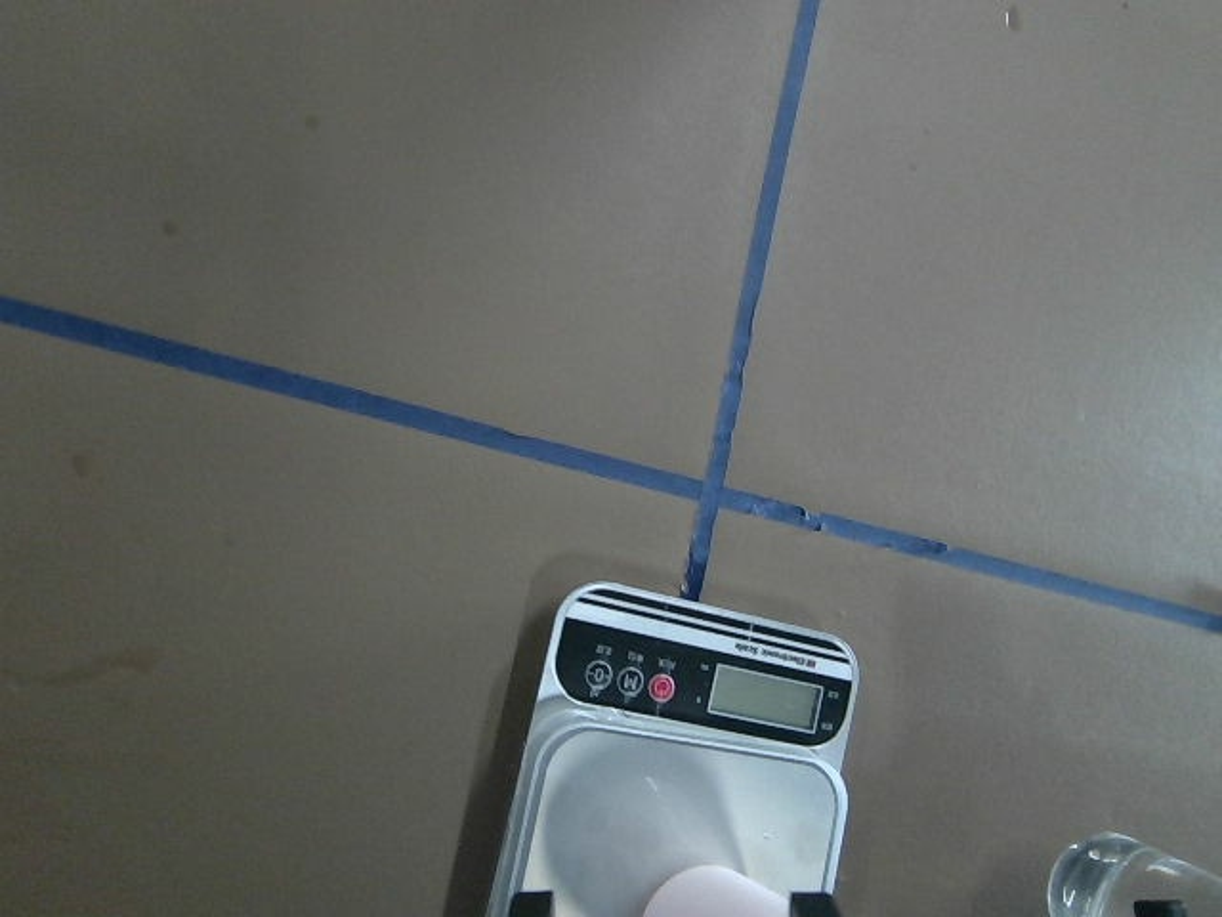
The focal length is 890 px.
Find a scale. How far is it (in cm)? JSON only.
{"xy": [690, 734], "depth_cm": 38.6}
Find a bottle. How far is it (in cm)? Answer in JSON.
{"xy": [1110, 877], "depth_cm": 47.0}
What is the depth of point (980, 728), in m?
0.46
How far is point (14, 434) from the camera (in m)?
0.34
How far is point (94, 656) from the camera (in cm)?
34.2
